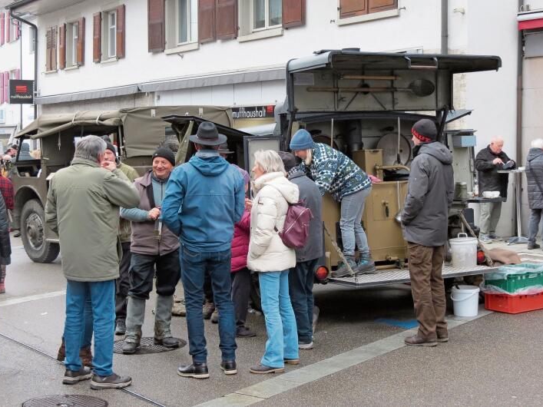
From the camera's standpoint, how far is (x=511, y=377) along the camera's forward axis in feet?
18.8

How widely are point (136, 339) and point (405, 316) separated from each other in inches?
111

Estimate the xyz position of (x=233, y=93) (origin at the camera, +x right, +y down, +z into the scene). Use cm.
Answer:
(-91, -268, 1860)

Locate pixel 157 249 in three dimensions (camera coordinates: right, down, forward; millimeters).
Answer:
(-1000, 406, 6685)

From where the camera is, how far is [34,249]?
39.8 feet

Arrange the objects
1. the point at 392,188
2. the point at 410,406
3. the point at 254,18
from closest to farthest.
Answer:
the point at 410,406 → the point at 392,188 → the point at 254,18

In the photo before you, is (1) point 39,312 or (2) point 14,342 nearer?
(2) point 14,342

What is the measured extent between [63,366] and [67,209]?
1.50 m

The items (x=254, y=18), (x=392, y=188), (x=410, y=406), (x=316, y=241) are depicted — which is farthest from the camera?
(x=254, y=18)

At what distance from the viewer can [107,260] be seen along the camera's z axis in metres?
5.58

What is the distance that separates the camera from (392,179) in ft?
29.0

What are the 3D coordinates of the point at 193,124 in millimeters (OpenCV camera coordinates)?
(-959, -964, 9373)

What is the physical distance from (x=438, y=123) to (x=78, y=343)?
530 cm

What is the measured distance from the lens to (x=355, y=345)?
22.2 feet

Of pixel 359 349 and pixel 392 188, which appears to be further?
pixel 392 188

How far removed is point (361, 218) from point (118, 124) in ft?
15.9

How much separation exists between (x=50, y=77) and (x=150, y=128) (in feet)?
58.9

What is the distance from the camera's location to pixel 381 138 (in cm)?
910

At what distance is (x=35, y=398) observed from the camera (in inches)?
216

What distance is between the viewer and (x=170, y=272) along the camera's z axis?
6850mm

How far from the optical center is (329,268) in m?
7.35

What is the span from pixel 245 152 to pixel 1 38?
31529mm
